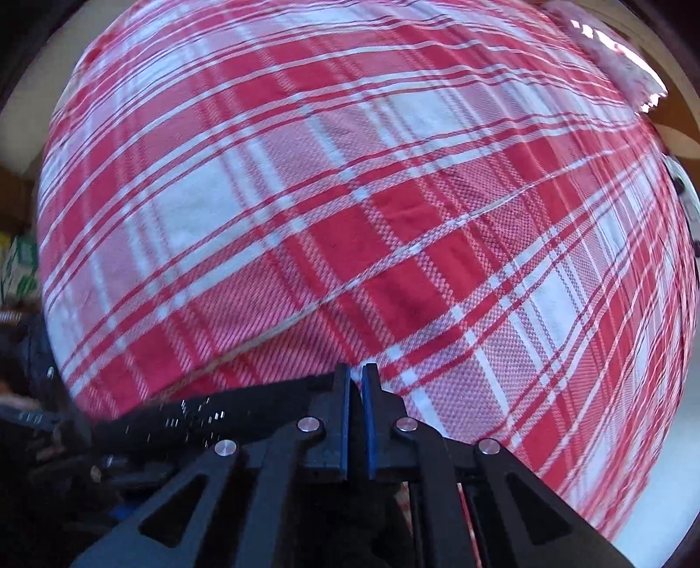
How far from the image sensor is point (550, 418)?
0.392 feet

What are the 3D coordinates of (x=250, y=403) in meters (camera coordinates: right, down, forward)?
(-0.045, 0.045, 0.105)

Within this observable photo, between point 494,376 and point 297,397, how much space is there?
3.72 inches

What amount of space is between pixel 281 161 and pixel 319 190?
0.029m

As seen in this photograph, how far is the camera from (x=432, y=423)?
11.0 cm

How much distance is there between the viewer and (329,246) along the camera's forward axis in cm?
13.0

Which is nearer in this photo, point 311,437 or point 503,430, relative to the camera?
point 311,437

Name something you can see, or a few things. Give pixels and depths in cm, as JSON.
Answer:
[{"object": "bedspread", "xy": [350, 197], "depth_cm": 13.4}, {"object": "black pants", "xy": [210, 415], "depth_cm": 10.2}]

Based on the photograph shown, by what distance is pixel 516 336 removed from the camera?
0.126 metres

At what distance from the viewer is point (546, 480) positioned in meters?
0.111

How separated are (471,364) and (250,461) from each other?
0.337 feet

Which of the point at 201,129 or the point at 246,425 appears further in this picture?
the point at 201,129

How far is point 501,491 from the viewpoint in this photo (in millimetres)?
46

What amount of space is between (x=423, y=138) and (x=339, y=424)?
0.542ft

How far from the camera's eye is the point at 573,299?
0.145 m

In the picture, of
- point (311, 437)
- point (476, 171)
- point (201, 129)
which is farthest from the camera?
point (476, 171)

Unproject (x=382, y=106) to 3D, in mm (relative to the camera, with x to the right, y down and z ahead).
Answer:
(19, -128, 143)

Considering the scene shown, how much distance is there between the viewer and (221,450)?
0.204 feet
